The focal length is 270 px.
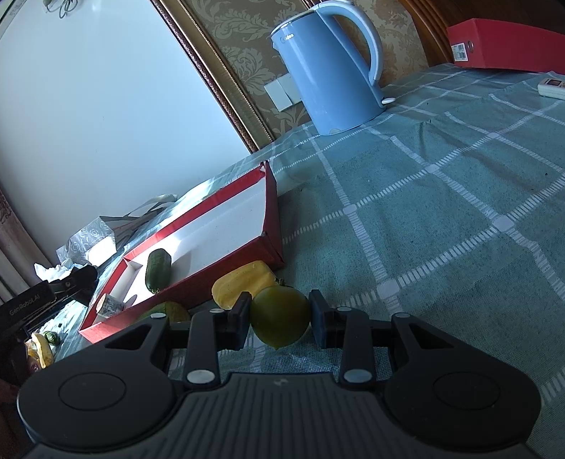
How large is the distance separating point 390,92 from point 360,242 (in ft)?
1.60

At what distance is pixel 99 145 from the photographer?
0.79 metres

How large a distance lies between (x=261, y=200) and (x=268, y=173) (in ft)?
0.13

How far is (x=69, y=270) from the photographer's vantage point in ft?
1.86

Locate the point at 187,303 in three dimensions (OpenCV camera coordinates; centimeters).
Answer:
(-8.8, 6.8, 23.2)

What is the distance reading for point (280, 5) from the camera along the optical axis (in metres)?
0.55

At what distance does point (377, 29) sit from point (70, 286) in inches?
36.73

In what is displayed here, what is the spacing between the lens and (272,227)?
233 millimetres

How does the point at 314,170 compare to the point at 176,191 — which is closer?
the point at 314,170

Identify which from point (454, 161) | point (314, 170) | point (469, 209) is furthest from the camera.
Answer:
point (314, 170)

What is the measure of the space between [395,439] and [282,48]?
527 millimetres

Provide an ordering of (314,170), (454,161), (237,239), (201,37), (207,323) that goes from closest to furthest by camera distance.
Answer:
(207,323)
(454,161)
(237,239)
(314,170)
(201,37)

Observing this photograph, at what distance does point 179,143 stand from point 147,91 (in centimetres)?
21.8

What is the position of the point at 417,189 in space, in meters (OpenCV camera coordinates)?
(0.115, -0.034, 0.205)

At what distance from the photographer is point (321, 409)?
46mm

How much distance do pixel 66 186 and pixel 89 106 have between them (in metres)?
0.38

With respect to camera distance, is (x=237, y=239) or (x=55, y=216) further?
(x=55, y=216)

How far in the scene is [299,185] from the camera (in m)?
0.34

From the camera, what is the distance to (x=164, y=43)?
616 millimetres

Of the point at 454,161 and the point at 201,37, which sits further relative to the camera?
the point at 201,37

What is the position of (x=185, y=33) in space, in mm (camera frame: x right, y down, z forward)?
(-272, -555, 568)

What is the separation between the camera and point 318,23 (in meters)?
0.35

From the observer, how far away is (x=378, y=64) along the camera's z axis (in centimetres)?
36.1
